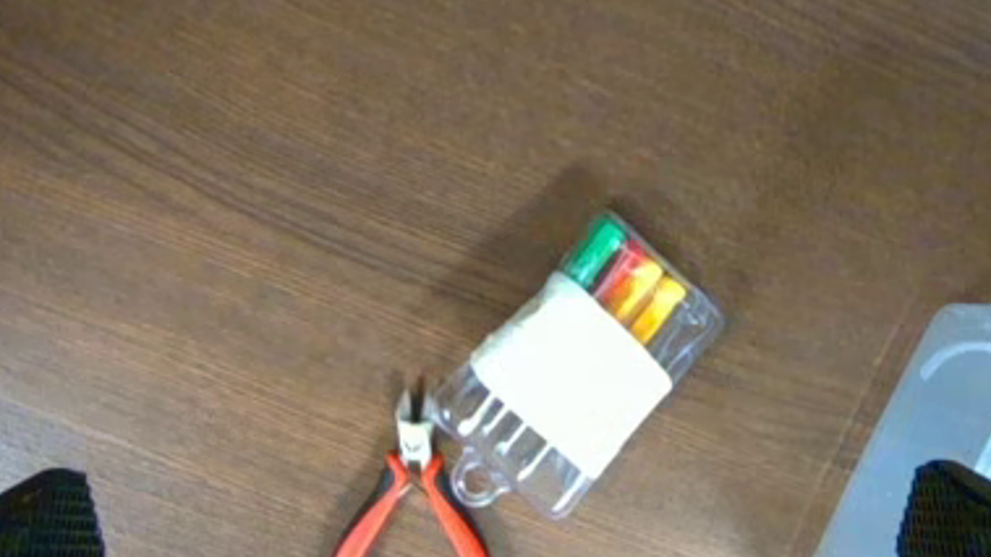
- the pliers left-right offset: left: 4 centimeters
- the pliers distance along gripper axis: 20 centimeters
